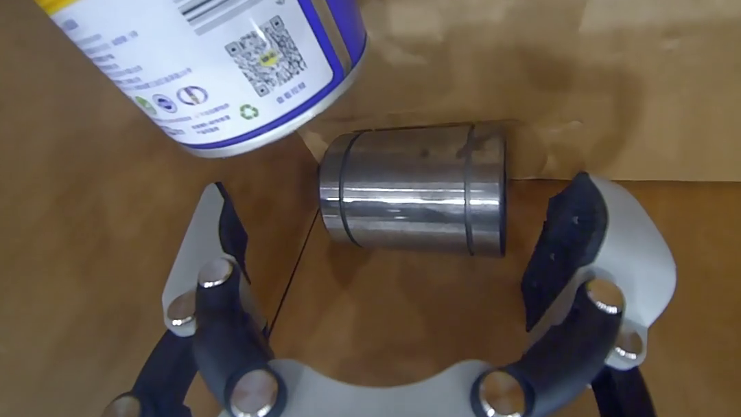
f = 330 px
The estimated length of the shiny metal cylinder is 7 cm.
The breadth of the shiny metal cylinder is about 5 cm.
